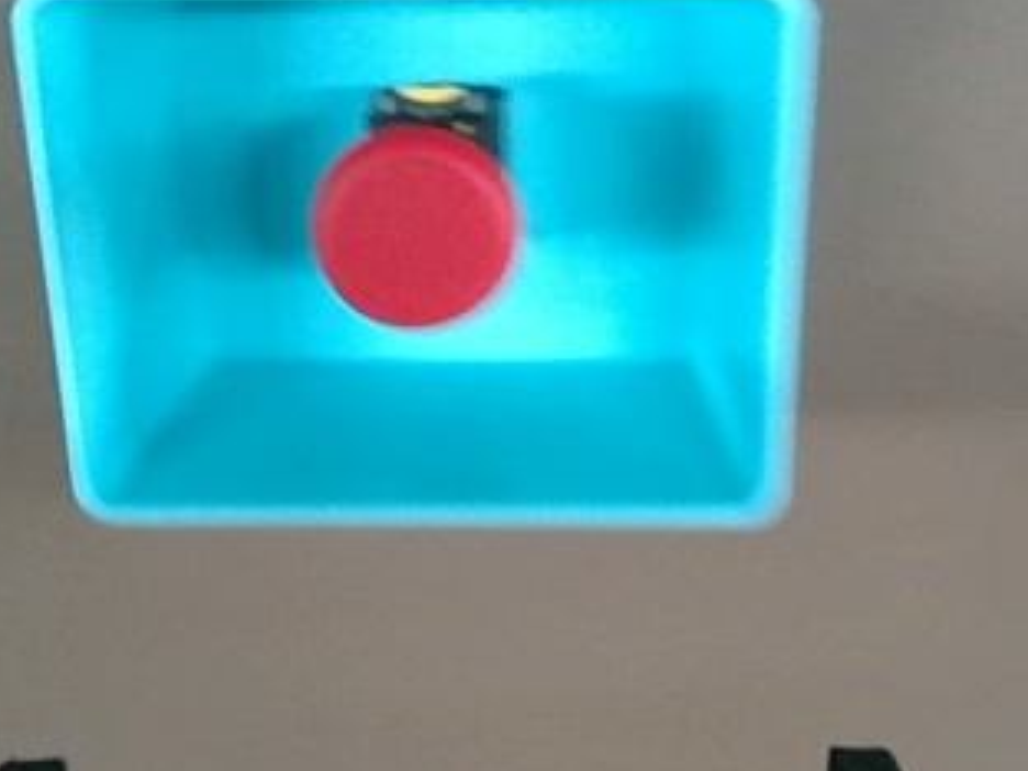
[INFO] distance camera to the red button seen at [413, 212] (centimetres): 22.4
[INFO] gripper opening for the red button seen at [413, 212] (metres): 0.036
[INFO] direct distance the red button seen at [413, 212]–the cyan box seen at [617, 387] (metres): 0.100
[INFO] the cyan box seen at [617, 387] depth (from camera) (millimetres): 308
